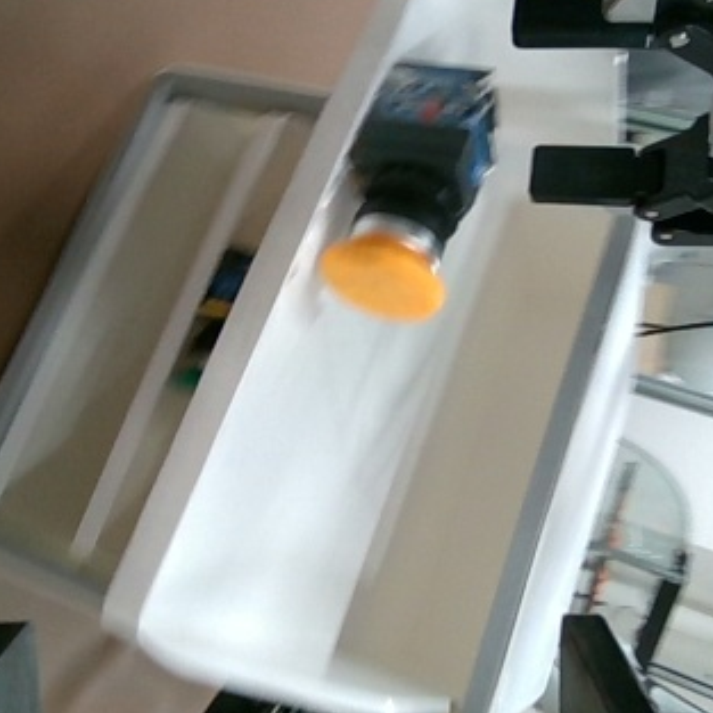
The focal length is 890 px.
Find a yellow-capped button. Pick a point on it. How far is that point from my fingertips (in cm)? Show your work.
Where the fingertips would meet: pixel (304, 637), depth ≈ 16.4 cm
Yellow-capped button: pixel (381, 272), depth ≈ 25.8 cm
Ahead = object depth - fingertip depth = 25.8 - 16.4 = 9.4 cm
Right of the fingertips ≈ 1.7 cm
Down from the fingertips ≈ -7.1 cm
Straight-line distance = √(ahead² + right² + down²) = √(9.4² + 1.7² + (-7.1)²) = 11.9 cm
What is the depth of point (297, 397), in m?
0.278
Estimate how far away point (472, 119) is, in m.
0.265
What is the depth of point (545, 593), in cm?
40.6
